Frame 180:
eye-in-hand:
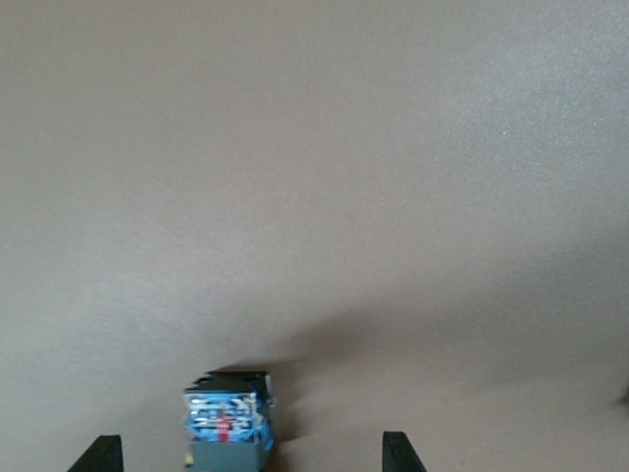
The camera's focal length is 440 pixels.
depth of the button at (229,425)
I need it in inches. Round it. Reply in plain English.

Looks like 8 inches.

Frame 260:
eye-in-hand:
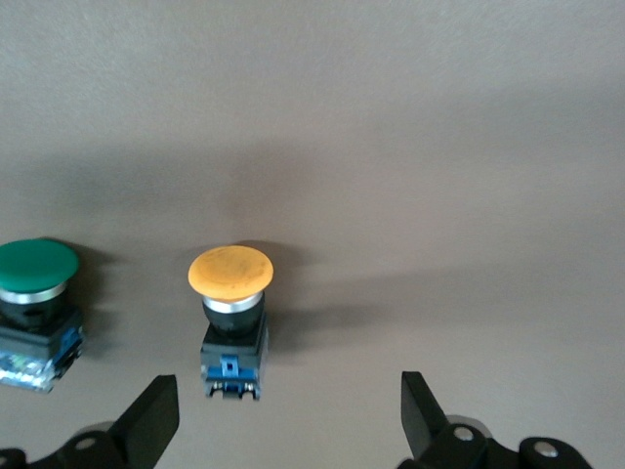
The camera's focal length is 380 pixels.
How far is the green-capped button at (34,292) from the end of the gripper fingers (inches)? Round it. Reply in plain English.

5 inches away.

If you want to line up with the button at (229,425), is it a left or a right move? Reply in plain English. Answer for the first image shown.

Left, that's it.

